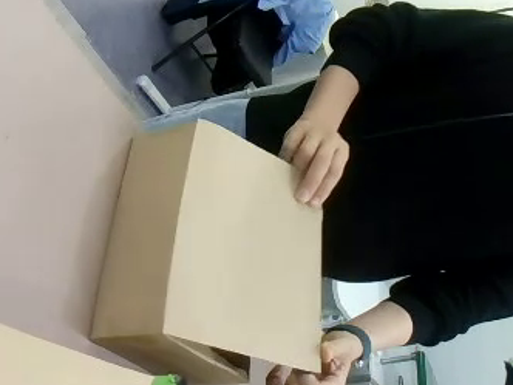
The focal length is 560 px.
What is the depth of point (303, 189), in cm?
71.9
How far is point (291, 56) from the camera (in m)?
2.298
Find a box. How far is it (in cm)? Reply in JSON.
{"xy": [210, 277], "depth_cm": 54.8}
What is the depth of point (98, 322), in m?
0.479
